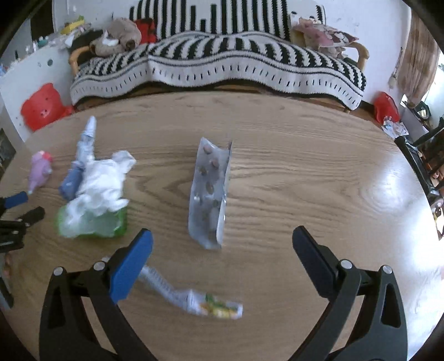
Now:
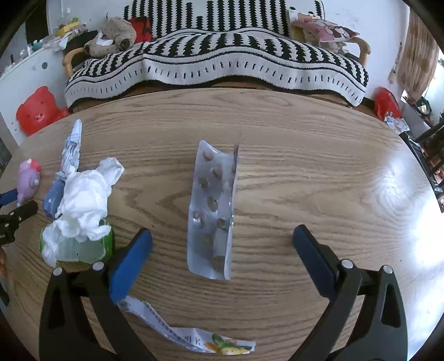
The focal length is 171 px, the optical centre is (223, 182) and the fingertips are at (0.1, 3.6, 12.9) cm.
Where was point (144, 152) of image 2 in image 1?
[153, 146]
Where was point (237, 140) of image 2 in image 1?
[232, 138]
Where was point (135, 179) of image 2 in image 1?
[145, 169]
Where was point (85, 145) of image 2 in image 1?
[97, 140]
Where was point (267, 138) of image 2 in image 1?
[259, 137]
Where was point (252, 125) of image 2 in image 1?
[247, 126]
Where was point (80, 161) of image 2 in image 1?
[94, 153]
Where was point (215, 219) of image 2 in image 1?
[211, 200]
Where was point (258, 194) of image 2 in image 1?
[247, 182]
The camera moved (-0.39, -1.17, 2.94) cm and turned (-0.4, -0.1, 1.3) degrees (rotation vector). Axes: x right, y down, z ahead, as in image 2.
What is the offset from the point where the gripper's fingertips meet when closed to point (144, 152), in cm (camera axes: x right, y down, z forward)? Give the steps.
In image 1: (153, 146)
Lens distortion: small
Corrected for the turn = (153, 146) rotated by (0.4, 0.1, -1.3) degrees = (152, 146)
Disparity in x = 152 - 144 = 8 px, too small to triangulate
Depth ≈ 16.6 cm
Right of the camera ≈ -8.3 cm
Down from the camera ≈ -3.2 cm
Offset = (right, down, depth) - fingertips = (-8.3, -3.2, 16.6) - (0.1, 3.6, 12.9) = (-8.4, -6.8, 3.7) cm
Between the fingers? no
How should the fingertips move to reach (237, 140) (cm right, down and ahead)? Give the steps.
In image 1: (232, 138)
Lens distortion: small
Corrected for the turn = (232, 138) rotated by (0.4, 0.1, -1.3) degrees = (231, 137)
Disparity in x = 231 - 237 = -6 px, too small to triangulate
Depth ≈ 17.3 cm
Right of the camera ≈ 1.5 cm
Down from the camera ≈ -4.4 cm
Offset = (right, down, depth) - fingertips = (1.5, -4.4, 17.3) - (0.1, 3.6, 12.9) = (1.4, -8.0, 4.4) cm
Between the fingers? no
